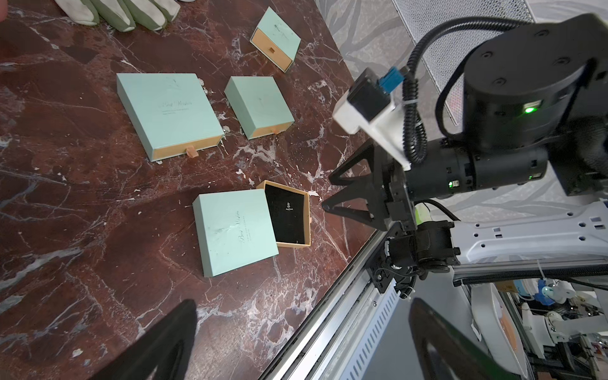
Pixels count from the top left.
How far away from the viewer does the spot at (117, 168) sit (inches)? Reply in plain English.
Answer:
I'd say 9.7 inches.
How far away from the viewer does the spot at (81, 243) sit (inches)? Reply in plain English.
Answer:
I'd say 8.3 inches.
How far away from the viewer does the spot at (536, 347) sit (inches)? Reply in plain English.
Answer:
I'd say 36.4 inches.
